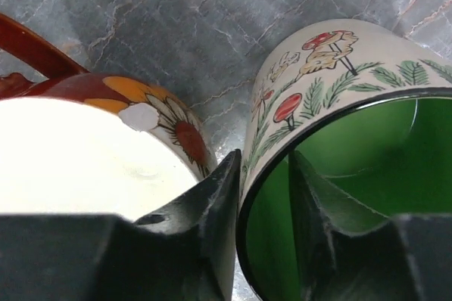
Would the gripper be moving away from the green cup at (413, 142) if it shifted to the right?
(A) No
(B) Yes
A
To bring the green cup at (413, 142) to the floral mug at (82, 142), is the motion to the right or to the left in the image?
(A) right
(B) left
B
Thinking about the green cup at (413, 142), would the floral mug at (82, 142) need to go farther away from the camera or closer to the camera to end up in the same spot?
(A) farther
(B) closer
A
